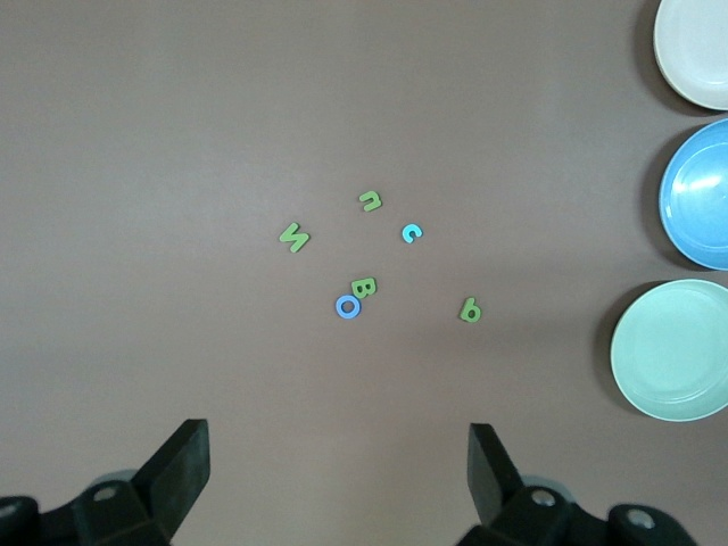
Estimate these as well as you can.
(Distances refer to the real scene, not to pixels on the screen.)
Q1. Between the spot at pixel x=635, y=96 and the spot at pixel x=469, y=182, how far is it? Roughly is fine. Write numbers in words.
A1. twenty-five centimetres

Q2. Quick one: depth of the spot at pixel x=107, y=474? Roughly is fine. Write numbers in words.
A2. sixty-four centimetres

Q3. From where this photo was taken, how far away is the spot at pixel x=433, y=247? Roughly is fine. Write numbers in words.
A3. sixty centimetres

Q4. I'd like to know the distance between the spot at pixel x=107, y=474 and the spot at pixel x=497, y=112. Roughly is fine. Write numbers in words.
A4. seventy-five centimetres

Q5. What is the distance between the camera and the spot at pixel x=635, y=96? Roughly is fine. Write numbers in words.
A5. fifty-eight centimetres

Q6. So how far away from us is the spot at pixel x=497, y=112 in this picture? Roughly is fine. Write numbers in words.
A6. fifty-eight centimetres

